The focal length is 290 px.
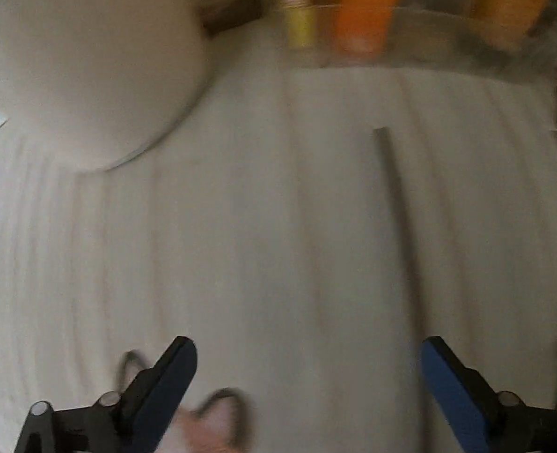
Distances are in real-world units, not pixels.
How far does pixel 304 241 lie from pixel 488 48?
0.265 meters

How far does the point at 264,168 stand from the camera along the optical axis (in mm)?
203

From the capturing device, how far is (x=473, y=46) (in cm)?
18.7

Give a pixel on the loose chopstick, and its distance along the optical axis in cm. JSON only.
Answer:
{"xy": [417, 303], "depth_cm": 16.9}

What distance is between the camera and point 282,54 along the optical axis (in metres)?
0.230

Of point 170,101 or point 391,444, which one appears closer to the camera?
point 391,444

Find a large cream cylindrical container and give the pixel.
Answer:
[85,60]

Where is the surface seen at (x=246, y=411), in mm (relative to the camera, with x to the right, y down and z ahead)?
(-24, 117, 157)

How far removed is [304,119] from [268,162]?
46 millimetres

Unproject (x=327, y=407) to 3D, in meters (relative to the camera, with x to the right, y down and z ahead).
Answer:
(0.030, 0.116, 0.157)

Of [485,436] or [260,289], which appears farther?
[260,289]

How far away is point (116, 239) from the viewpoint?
20.3 cm

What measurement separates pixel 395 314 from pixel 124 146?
242 millimetres

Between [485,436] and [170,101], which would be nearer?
[485,436]

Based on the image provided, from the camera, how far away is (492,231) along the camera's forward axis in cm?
17.5

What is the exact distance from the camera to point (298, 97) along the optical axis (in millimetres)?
217

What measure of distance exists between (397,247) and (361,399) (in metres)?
0.104

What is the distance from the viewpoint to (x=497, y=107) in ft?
0.662

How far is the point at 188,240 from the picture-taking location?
7.69 inches
